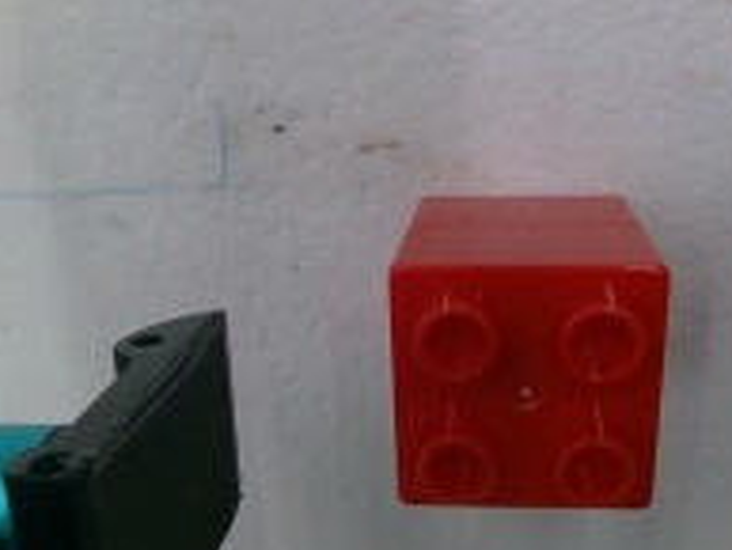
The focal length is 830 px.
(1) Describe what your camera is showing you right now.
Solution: A red toy building brick is in front of a pale, slightly textured surface that has a thin blue line and a few small dark marks on it. A black gripper part, with a bit of teal beside it, reaches in from the lower left.
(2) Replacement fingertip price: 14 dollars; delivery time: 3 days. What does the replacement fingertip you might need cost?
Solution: The replacement fingertip costs 14 dollars.
(3) For this image, determine the depth of the spot at pixel x=324, y=115. I need it in cm. Round it.
Solution: 13 cm
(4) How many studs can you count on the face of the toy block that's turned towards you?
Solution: Four studs
(5) I'd like to know which is nearer the camera: the red four-stud brick near x=529, y=350 or the spot at pixel x=85, y=483.
Solution: the spot at pixel x=85, y=483
(6) Estimate the camera's range to the spot at pixel x=510, y=32. I need it in cm. Round it.
Solution: 12 cm
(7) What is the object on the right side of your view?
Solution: A red toy building brick
